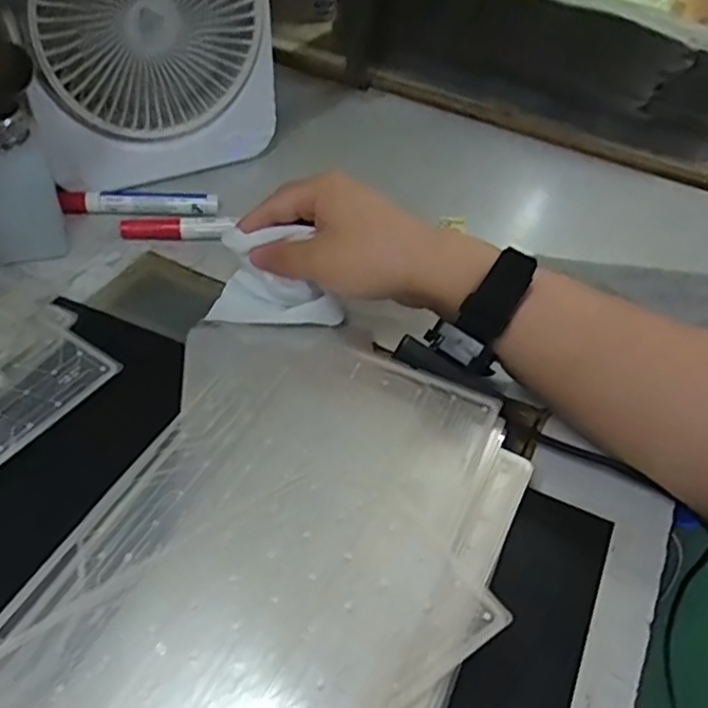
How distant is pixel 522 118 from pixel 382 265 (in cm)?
38.9

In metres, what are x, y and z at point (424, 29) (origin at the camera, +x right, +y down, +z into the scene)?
(0.079, -0.363, 0.773)

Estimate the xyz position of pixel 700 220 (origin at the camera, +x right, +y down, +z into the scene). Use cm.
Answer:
(33.3, -12.9, 66.5)

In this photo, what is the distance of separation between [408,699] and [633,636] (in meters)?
0.127

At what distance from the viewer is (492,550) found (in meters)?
0.320

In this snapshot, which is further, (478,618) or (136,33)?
(136,33)

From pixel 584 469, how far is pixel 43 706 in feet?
0.957

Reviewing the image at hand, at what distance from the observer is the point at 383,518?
0.320m

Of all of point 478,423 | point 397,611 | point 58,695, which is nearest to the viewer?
point 58,695

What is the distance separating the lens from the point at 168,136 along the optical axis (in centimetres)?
54.3

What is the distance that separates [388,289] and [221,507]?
0.168 meters

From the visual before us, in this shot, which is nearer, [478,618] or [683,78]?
[478,618]

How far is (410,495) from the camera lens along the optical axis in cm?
33.2

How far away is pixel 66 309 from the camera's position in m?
0.433

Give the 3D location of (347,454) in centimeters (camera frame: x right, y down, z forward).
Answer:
(-0.3, 5.0, 34.3)

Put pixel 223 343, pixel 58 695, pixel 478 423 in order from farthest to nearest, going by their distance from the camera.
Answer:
pixel 223 343 > pixel 478 423 > pixel 58 695

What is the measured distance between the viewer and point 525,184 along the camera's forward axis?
2.440 feet

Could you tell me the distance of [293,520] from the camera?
12.36 inches

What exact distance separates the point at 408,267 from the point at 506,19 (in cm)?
40.2

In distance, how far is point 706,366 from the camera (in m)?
0.345

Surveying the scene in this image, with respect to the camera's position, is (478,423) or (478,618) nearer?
(478,618)

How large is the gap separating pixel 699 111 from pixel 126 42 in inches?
20.18

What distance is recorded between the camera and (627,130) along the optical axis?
686 mm
